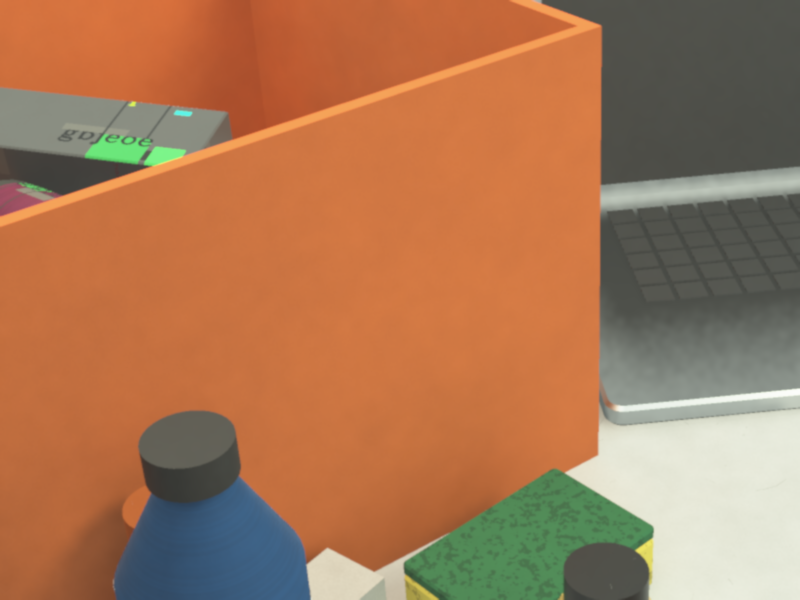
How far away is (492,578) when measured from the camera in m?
0.572

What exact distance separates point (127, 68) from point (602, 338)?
0.303m

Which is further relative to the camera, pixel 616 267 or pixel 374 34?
pixel 616 267

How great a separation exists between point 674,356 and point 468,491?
6.21 inches

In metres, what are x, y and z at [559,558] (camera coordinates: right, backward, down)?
(0.066, -0.580, 0.106)

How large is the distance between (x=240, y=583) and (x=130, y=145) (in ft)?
0.817

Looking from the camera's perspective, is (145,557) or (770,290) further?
(770,290)

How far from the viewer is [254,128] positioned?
2.799 feet

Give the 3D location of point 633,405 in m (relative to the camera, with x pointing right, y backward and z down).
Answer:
(0.117, -0.704, 0.053)

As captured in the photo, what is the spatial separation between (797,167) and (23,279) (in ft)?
1.899

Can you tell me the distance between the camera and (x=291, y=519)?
23.07 inches

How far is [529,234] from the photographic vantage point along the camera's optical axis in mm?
601

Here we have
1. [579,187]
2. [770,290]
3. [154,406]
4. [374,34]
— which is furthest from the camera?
[770,290]

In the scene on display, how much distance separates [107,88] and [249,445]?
1.007 feet

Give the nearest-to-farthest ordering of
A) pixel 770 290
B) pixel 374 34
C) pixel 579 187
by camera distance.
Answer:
pixel 579 187 < pixel 374 34 < pixel 770 290

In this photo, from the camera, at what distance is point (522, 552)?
585 mm

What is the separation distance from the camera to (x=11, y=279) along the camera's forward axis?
0.467 m

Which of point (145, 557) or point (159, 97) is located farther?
point (159, 97)

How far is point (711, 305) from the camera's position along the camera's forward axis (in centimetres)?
77.9

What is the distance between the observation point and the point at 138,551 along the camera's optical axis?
442 millimetres

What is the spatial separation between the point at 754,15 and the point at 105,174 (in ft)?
1.454

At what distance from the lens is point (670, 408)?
70.4 cm

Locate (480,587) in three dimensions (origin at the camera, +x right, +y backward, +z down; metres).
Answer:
(0.032, -0.568, 0.116)
